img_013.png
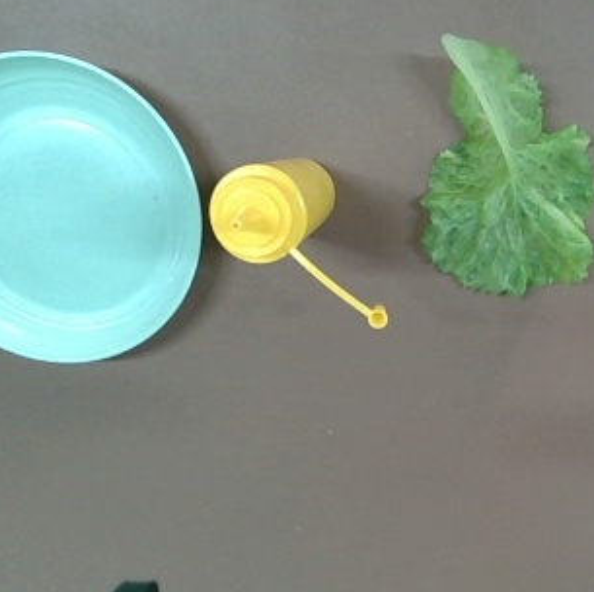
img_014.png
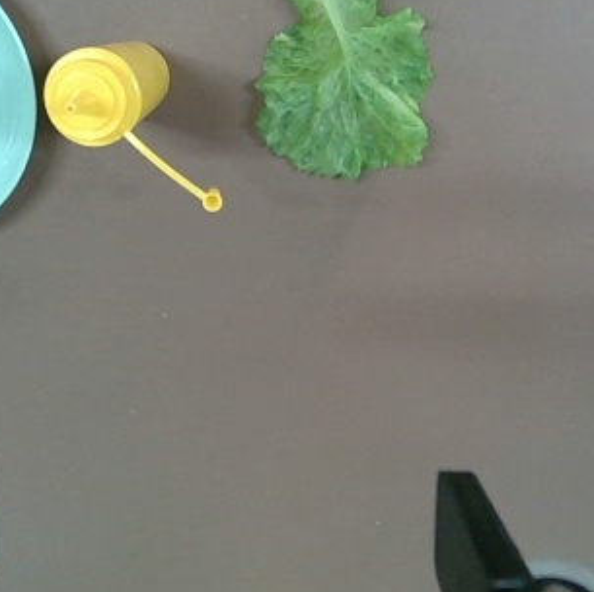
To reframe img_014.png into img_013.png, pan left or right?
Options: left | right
left
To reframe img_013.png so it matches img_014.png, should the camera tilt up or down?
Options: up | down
down
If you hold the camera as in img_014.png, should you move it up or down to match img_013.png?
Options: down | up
up
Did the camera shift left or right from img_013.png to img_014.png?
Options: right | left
right
